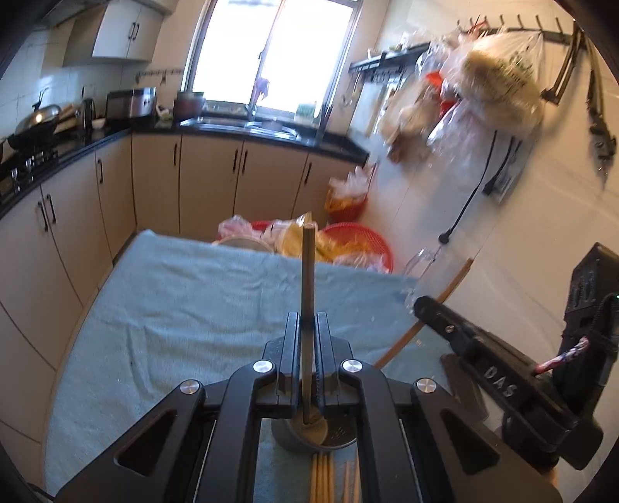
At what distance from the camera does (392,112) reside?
2.913ft

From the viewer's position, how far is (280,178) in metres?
1.330

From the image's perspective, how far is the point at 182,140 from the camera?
109.5 centimetres

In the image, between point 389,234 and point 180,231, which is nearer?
point 389,234

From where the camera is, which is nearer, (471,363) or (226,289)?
(471,363)

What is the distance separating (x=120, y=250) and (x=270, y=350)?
5.386 feet

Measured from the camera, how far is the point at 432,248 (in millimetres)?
719

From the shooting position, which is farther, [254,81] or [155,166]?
[254,81]

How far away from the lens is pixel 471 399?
31.0 centimetres

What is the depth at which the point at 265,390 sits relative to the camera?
7.1 centimetres

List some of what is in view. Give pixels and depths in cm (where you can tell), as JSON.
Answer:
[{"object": "round metal holder", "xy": [294, 441]}, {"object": "grey metal chopstick", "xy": [308, 271]}, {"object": "blue-clothed worktop", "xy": [174, 310], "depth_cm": 32.7}]

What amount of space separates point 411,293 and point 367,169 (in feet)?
3.242

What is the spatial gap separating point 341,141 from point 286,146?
1.991 feet

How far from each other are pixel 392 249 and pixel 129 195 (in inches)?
62.02

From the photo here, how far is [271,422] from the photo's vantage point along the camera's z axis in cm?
23.8

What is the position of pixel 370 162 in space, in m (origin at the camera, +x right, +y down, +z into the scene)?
(0.358, -0.543, 1.243)

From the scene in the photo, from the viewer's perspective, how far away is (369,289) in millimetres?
502

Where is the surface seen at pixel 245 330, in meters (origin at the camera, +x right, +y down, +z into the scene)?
(-0.094, 0.111, 0.343)
